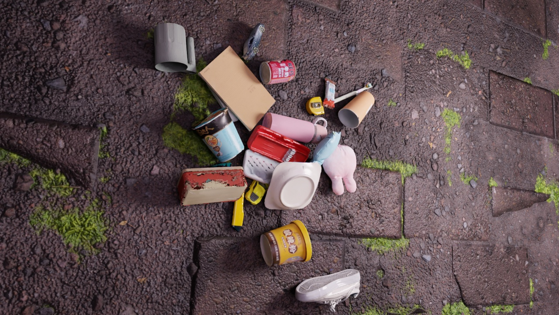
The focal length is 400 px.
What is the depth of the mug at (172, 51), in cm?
105.4
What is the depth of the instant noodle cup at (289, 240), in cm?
112.3
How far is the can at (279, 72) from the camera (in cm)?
119.4
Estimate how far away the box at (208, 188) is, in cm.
103.8
